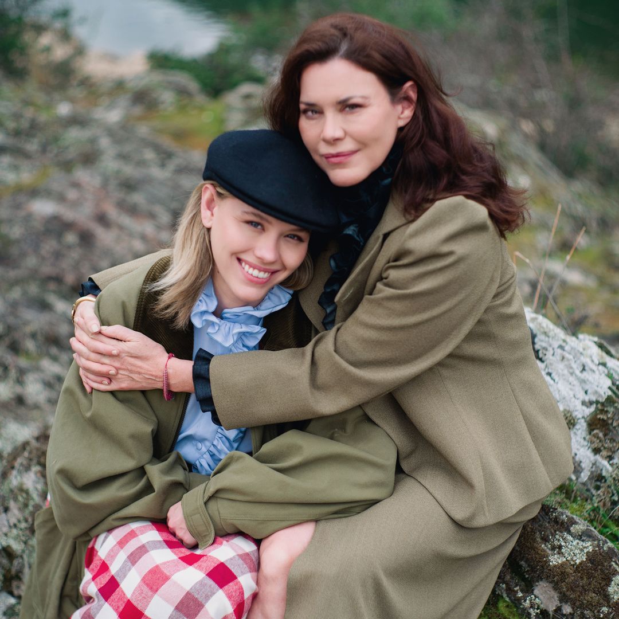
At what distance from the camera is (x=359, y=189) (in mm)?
2107

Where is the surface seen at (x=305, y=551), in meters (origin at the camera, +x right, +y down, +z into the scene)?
(-0.01, 0.69, 1.93)

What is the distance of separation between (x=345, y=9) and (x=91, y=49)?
4926 mm

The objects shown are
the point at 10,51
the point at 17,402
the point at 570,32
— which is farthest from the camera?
the point at 570,32

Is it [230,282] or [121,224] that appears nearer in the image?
[230,282]

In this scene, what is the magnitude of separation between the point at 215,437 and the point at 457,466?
82 cm

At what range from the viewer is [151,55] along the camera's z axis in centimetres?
988

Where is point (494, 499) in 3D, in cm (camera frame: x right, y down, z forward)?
(56, 57, 202)

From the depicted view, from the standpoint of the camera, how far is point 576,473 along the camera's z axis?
2.63m

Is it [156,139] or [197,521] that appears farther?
[156,139]

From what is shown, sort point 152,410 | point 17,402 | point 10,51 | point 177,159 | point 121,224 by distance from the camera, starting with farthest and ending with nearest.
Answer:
point 10,51, point 177,159, point 121,224, point 17,402, point 152,410

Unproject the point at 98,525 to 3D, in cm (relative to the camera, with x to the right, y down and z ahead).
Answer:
(-68, 69, 215)

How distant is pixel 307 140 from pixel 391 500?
1142 millimetres

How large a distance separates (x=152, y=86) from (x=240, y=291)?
5.89m

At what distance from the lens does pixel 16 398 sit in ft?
11.4

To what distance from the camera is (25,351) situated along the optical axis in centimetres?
371

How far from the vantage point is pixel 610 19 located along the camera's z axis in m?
12.6

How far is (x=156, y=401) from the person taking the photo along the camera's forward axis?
87.9 inches

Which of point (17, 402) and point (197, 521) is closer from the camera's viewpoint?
point (197, 521)

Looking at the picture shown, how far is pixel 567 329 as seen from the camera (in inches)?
120

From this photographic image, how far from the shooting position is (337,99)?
1984mm

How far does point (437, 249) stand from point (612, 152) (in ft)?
23.0

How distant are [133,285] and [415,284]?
3.07 feet
